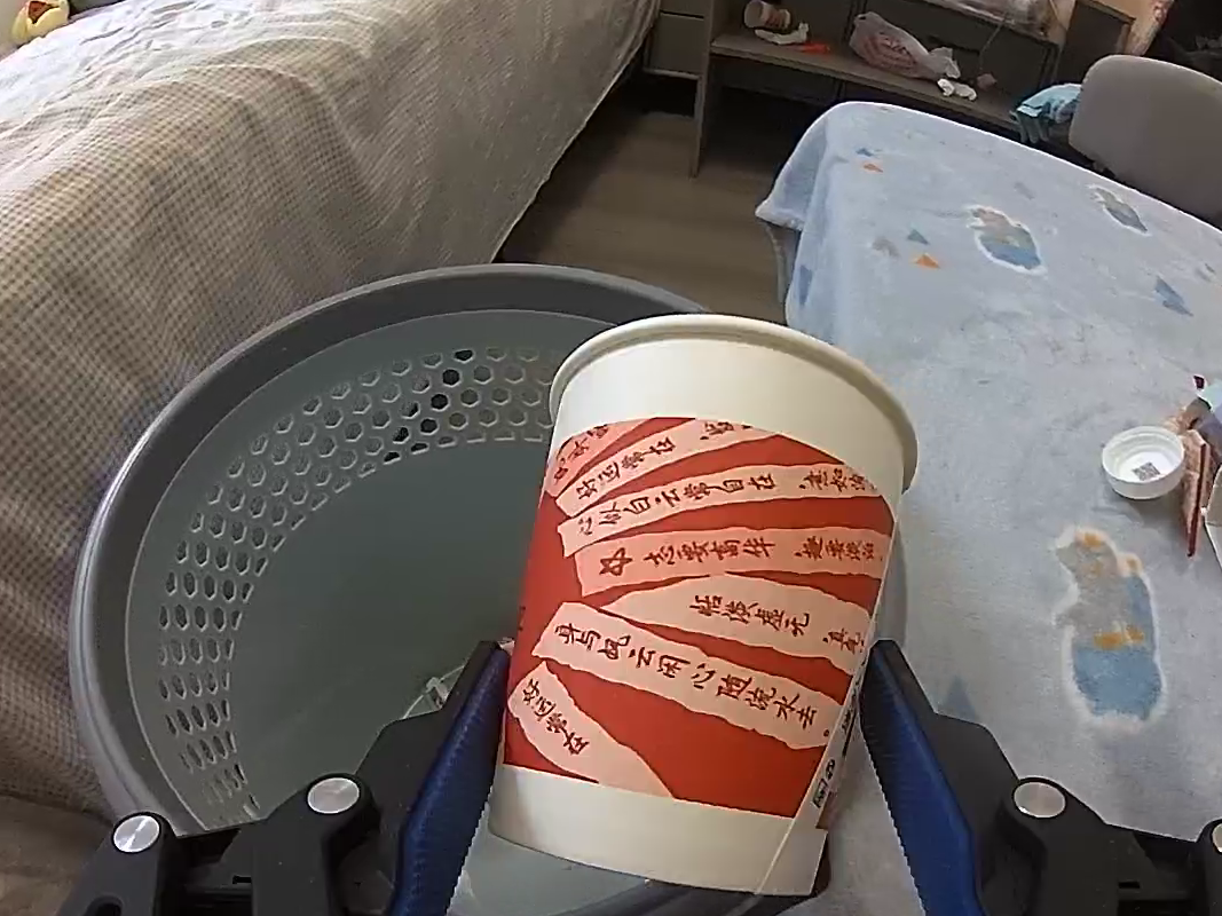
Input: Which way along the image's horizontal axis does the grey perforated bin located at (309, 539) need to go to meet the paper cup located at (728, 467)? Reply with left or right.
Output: right
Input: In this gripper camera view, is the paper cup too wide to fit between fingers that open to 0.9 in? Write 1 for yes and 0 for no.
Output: 1
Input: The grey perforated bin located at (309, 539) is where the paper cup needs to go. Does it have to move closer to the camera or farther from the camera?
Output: farther
